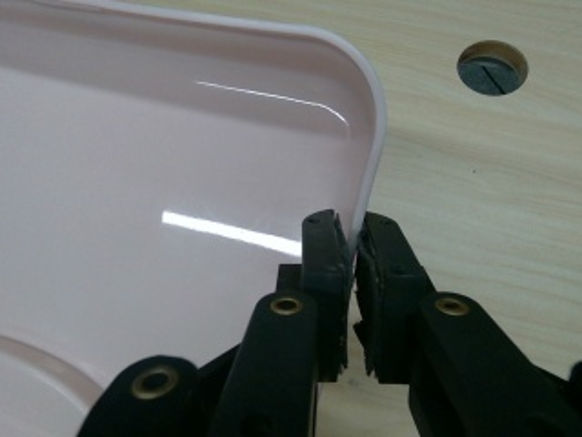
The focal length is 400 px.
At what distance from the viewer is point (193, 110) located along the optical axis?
186mm

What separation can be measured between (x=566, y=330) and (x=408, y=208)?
11.6 centimetres

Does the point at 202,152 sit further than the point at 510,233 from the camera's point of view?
No

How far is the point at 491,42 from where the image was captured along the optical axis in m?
0.290

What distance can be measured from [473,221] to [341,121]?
0.439 ft

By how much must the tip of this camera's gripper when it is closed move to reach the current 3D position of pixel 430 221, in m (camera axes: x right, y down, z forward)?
(0.076, -0.005, 0.142)

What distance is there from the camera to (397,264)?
0.263ft

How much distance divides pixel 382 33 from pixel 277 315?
298 millimetres

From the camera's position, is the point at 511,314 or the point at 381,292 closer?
the point at 381,292

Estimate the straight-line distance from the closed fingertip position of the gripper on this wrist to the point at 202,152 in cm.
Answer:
9.9

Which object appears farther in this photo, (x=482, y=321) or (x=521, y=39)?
(x=521, y=39)

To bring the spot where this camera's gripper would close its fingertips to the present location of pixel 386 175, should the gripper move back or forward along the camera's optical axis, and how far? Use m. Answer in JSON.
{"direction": "forward", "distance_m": 0.157}

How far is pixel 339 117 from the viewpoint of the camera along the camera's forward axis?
0.167 m

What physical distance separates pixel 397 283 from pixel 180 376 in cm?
4.2

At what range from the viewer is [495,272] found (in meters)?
0.237

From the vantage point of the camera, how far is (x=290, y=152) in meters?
0.173

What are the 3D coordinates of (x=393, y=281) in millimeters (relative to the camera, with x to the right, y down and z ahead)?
(20, 12, 76)

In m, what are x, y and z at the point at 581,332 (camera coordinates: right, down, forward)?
(0.168, 0.066, 0.218)

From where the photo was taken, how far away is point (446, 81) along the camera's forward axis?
0.285 m

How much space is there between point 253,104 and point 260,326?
0.431ft

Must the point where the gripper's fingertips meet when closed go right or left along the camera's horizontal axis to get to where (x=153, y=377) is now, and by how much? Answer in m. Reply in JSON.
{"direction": "left", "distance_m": 0.035}

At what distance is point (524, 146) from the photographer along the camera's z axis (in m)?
0.259

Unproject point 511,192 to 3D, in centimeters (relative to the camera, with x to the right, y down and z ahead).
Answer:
(14.5, -1.7, 25.0)

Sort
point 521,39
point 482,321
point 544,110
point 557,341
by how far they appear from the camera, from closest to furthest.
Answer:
point 482,321, point 557,341, point 544,110, point 521,39

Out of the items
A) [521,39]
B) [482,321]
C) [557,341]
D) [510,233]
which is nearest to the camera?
[482,321]

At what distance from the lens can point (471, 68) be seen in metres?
0.294
